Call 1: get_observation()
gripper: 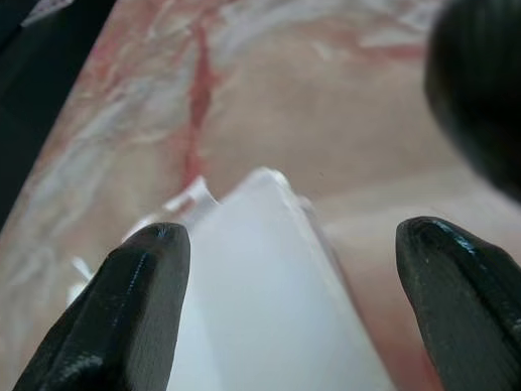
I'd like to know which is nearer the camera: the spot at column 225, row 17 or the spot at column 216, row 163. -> spot at column 216, row 163
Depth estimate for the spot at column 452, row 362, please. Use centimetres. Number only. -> 7.5
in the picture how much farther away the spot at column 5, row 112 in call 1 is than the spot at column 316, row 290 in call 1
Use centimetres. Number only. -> 78.9
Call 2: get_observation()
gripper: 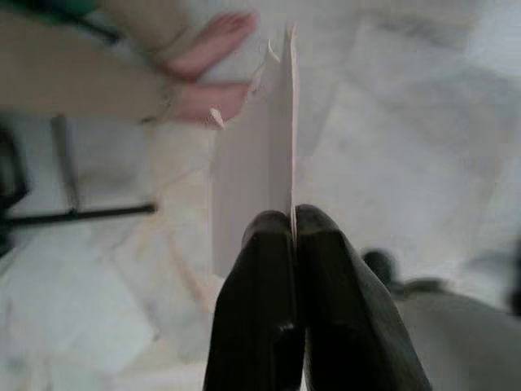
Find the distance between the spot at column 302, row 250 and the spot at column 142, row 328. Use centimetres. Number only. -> 82.8
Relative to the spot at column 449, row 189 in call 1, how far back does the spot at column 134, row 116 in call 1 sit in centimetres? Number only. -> 14.3
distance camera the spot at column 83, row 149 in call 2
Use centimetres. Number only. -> 83.9
